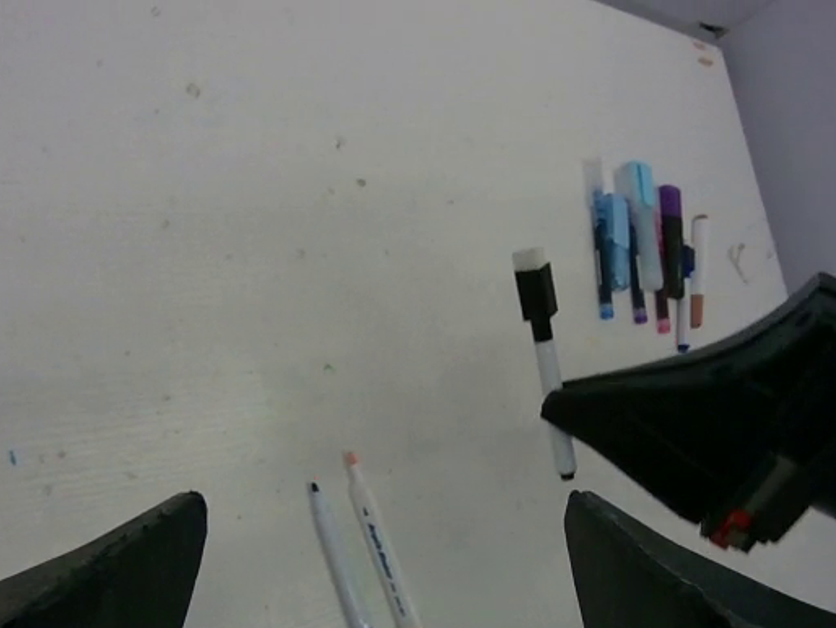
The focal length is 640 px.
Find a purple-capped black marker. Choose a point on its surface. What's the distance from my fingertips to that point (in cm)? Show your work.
Where the fingertips would meet: pixel (392, 498), depth ≈ 14.8 cm
Purple-capped black marker: pixel (672, 257), depth ≈ 56.3 cm
Ahead = object depth − fingertip depth = 56.3 − 14.8 = 41.5 cm
Right of the fingertips ≈ 22.6 cm
Down from the fingertips ≈ -14.5 cm
Straight-line distance = √(ahead² + right² + down²) = √(41.5² + 22.6² + (-14.5)²) = 49.4 cm
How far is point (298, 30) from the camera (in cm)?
39.3
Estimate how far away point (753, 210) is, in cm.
69.3
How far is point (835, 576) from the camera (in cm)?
64.4
